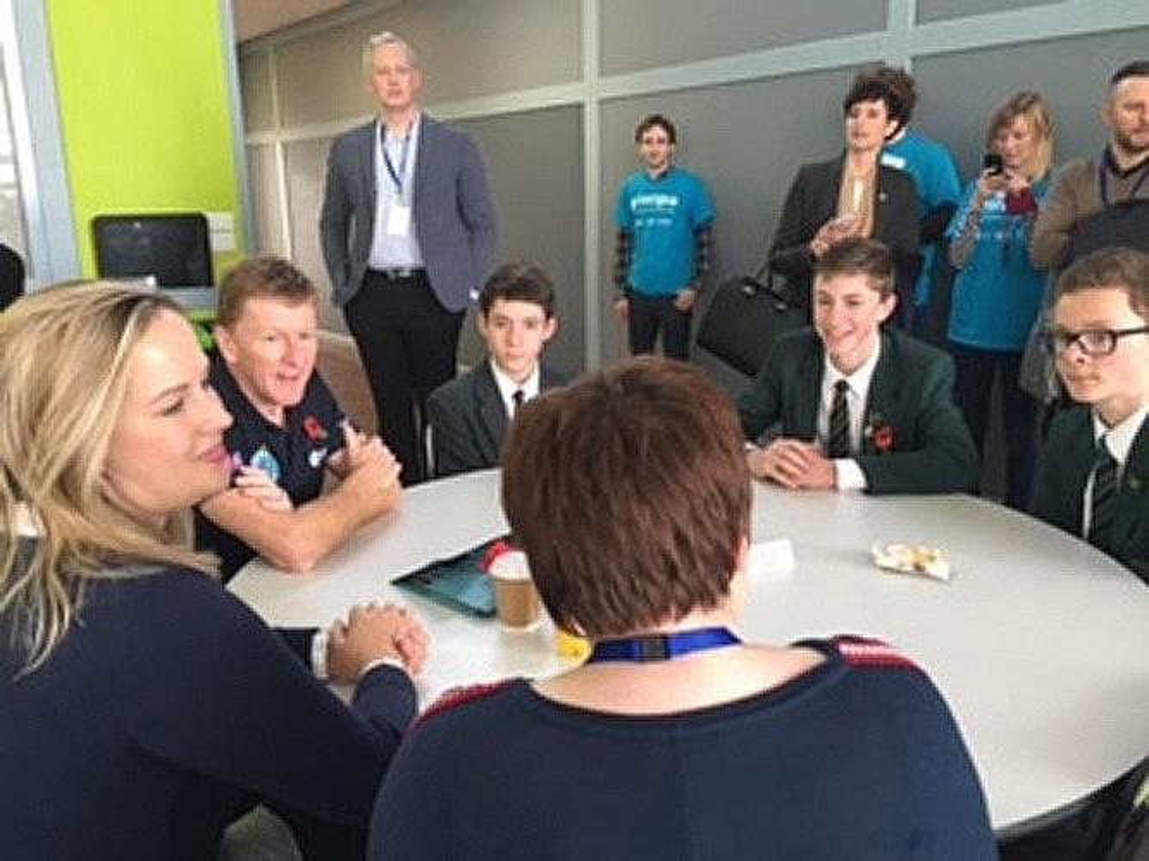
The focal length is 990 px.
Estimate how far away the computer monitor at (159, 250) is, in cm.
319.9
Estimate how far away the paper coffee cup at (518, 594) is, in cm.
138.2
